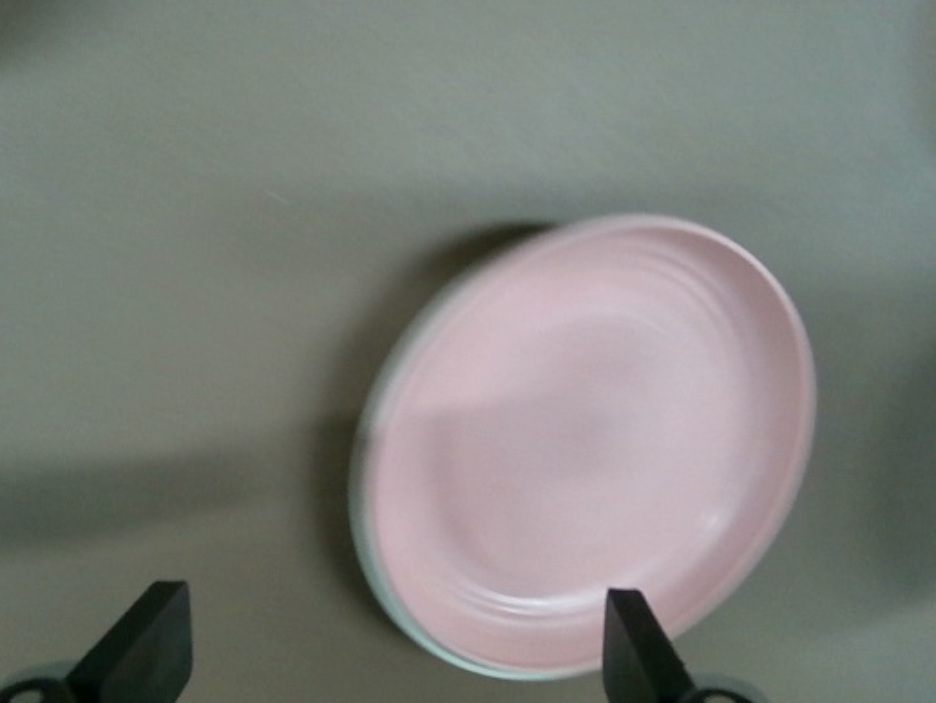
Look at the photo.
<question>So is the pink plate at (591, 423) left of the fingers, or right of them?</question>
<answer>right</answer>
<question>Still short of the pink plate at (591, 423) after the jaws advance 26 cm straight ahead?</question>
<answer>No</answer>
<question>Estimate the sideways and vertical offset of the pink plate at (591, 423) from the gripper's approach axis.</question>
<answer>7.2 cm right; 2.4 cm up</answer>
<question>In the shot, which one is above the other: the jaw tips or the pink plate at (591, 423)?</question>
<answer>The pink plate at (591, 423)</answer>
